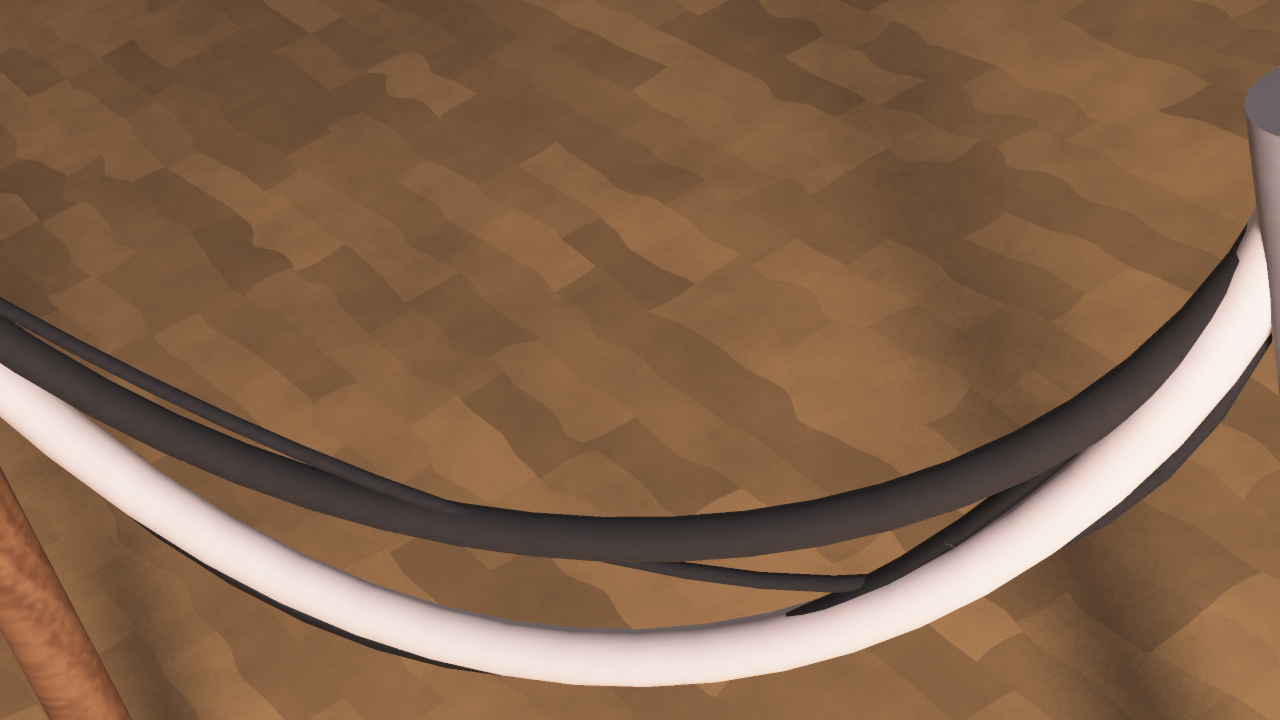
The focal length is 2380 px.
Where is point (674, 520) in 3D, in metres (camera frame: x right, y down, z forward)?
(0.007, 0.032, 0.470)

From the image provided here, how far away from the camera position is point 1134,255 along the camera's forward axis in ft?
3.246

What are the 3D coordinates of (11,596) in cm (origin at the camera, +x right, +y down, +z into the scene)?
(-14.7, 5.5, 55.5)

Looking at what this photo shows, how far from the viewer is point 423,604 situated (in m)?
0.517

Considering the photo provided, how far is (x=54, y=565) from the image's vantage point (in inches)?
39.58

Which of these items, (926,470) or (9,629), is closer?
(926,470)

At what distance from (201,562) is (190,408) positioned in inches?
1.86

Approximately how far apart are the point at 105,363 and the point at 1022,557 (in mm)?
197

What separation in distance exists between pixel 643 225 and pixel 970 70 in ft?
0.588

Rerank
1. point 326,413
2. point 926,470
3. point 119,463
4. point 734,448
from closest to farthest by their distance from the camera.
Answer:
point 926,470 < point 119,463 < point 734,448 < point 326,413

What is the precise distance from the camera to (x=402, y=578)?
0.939 metres

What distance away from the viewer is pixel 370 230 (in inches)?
45.89

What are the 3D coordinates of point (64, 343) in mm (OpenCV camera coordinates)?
(-121, -3, 500)

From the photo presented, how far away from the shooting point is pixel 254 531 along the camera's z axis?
1.718ft

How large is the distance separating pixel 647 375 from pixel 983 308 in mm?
144

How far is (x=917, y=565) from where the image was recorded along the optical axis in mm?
450

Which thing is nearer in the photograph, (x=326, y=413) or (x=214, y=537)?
(x=214, y=537)

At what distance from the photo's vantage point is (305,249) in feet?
3.827

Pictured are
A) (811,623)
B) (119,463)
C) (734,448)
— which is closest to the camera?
(811,623)

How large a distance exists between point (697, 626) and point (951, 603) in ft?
0.210

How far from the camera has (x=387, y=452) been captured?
3.316 feet

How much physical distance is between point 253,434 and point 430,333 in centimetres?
58.1

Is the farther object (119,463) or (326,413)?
(326,413)
